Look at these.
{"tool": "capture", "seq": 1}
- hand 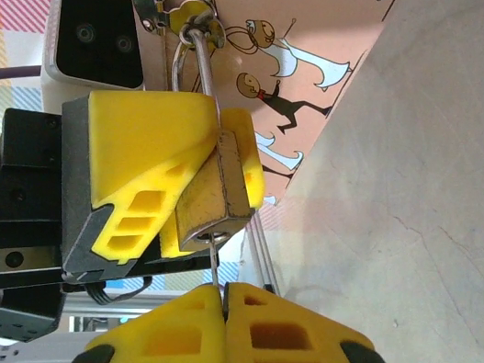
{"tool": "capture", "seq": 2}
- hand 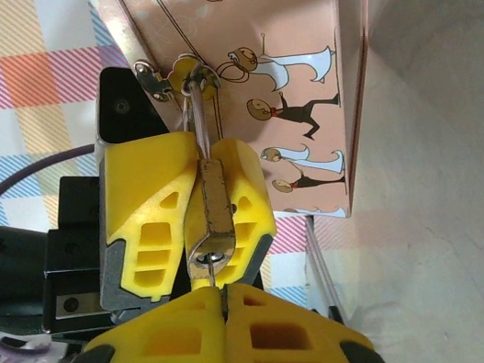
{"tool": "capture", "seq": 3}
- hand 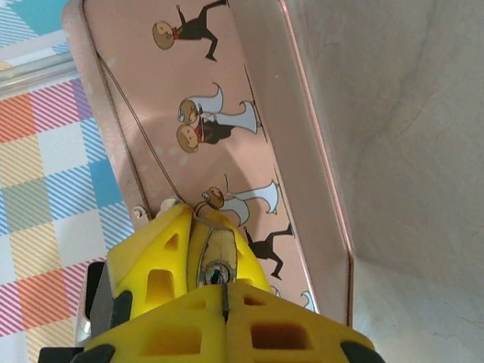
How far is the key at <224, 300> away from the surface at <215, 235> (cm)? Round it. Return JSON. {"result_cm": 4}
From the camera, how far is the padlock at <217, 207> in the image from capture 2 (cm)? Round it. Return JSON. {"result_cm": 10}
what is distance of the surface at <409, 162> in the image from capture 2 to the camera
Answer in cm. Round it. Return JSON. {"result_cm": 25}
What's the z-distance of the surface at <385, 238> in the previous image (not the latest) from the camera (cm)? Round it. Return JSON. {"result_cm": 31}
